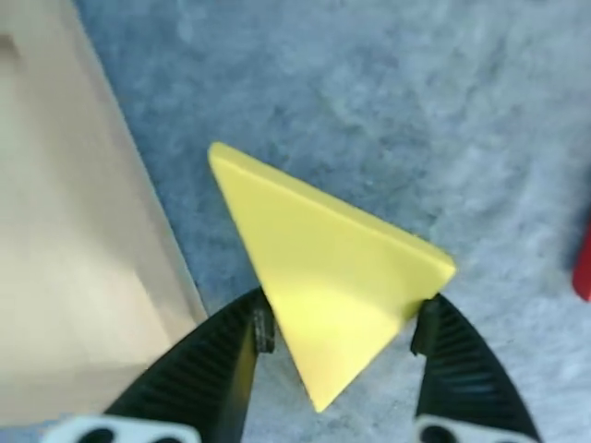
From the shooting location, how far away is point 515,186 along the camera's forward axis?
102mm

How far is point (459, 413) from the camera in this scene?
80 mm

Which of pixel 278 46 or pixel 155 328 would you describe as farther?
pixel 155 328

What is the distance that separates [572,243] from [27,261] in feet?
0.480

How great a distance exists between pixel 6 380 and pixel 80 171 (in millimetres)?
89

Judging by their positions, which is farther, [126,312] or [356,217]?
[126,312]

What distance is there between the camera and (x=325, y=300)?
11.0 centimetres

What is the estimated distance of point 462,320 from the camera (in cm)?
10.3

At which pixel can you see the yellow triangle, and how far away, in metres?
[323,269], 0.106 metres

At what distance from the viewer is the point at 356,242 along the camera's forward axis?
102 mm

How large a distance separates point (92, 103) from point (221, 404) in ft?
0.213

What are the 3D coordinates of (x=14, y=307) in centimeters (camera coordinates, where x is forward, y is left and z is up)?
(12.2, 8.5, -2.5)

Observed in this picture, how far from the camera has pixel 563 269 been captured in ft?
0.378

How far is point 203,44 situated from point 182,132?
20mm

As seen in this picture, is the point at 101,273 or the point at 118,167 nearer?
the point at 118,167

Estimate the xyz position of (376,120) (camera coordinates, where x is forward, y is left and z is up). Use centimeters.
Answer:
(9.4, -1.6, 2.3)

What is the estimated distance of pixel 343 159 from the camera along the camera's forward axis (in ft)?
0.325

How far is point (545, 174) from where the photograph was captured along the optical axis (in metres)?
0.101
